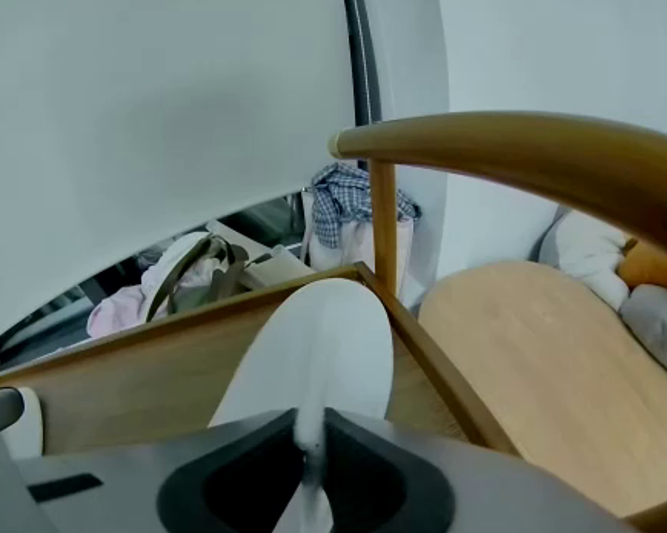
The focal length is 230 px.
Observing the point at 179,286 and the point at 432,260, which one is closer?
the point at 179,286

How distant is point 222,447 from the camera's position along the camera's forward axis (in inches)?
2.23

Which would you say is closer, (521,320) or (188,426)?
(188,426)

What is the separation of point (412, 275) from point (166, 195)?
64.1 centimetres

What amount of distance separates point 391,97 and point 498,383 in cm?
58.9

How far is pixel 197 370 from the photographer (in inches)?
6.26

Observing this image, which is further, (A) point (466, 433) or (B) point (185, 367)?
(B) point (185, 367)

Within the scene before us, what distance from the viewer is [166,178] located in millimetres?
462

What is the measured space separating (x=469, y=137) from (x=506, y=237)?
622mm

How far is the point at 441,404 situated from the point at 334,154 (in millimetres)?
220

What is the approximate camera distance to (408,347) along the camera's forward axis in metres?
0.143

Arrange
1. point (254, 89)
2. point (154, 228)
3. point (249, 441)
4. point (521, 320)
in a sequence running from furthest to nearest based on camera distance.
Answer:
point (154, 228)
point (254, 89)
point (521, 320)
point (249, 441)

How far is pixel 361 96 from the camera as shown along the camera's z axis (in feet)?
1.729

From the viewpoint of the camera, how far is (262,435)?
0.068 metres

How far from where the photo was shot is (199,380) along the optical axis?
0.152 meters

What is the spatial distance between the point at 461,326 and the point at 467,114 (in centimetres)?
39.6

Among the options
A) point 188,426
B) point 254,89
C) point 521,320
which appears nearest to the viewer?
point 188,426

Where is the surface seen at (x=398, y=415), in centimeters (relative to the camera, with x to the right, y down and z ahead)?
(3.8, 8.2, 11.2)

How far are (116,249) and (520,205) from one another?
104.0cm

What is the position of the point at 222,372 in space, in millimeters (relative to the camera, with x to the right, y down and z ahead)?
(-88, 82, 158)

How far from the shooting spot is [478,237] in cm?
50.3

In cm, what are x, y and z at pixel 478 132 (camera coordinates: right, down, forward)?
(5.2, -4.9, 7.3)

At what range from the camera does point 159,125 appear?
39.9 cm
